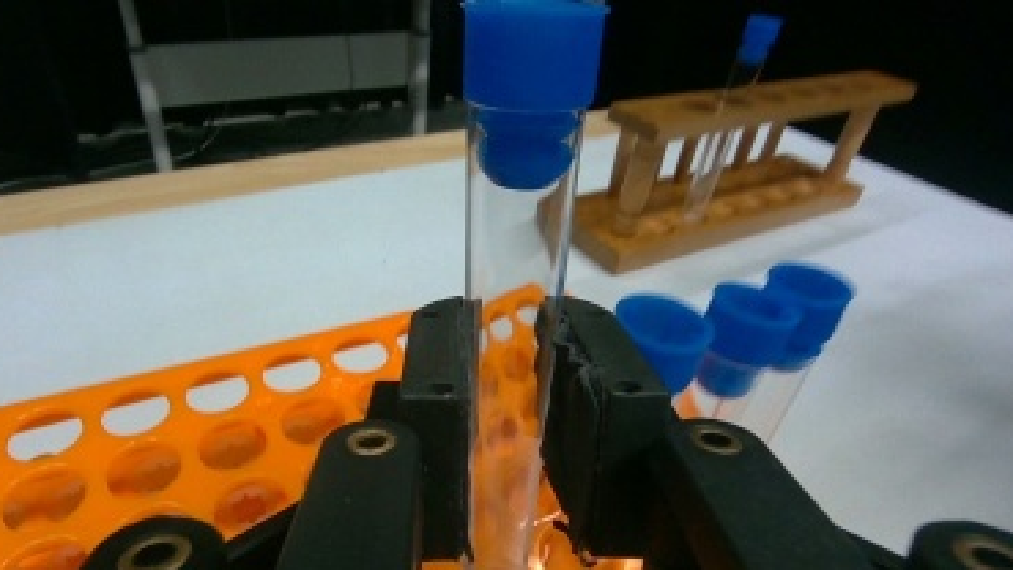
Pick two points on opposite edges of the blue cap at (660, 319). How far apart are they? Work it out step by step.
Actual span ≈ 1.4 cm
Edges: (642, 295), (694, 365)
Apparent span = √((694 - 642)² + (365 - 295)²) = 87 px
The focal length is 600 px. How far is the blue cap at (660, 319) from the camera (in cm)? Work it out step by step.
Depth = focal length · actual span / apparent span = 600 · 1.4 / 87 = 9.7 cm
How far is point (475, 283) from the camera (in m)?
0.074
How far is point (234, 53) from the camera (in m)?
1.537
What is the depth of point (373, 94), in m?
2.236
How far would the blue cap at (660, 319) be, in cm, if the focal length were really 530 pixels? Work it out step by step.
Depth = focal length · actual span / apparent span = 530 · 1.4 / 87 = 8.5 cm
